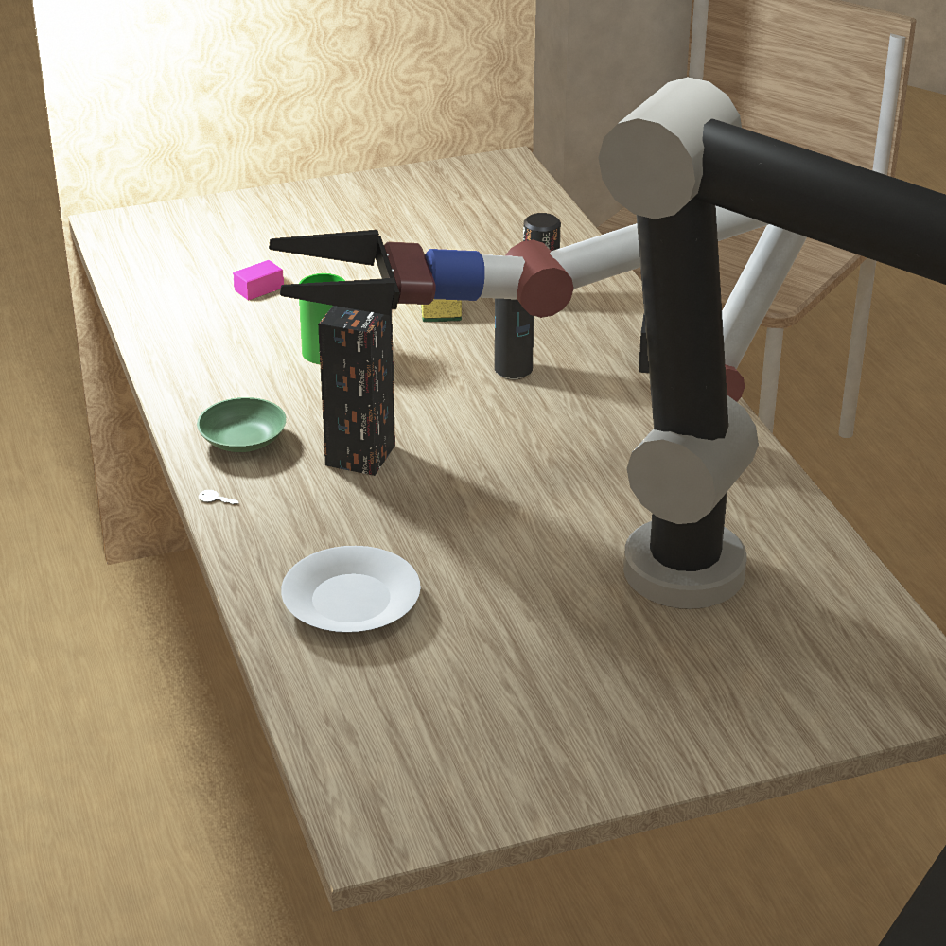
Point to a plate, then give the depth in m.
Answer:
(350, 588), 2.311 m

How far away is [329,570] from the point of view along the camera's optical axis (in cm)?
233.3

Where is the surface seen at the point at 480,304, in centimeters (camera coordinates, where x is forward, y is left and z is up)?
(286.7, -1.0, 24.6)

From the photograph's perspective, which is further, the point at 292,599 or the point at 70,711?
the point at 70,711

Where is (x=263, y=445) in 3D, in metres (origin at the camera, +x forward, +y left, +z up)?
(2.529, 0.269, 0.036)

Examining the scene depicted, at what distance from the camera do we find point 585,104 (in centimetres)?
363.9

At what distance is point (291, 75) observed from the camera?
308.8 cm

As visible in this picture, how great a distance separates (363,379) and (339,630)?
35.8cm

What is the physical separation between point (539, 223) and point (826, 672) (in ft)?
2.877

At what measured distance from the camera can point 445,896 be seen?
284.2 centimetres

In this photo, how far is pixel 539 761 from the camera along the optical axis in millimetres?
2078

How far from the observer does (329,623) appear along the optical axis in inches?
88.44

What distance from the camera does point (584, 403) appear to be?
2.649 meters

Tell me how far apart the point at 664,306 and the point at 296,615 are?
0.548 meters

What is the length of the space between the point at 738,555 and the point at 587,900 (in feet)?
2.463

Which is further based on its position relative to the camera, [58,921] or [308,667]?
[58,921]

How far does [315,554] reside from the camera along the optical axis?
2.340m

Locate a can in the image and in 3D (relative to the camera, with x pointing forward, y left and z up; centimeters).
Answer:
(513, 340), at (265.6, -5.4, 17.9)

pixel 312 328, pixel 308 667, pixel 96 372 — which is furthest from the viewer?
pixel 96 372
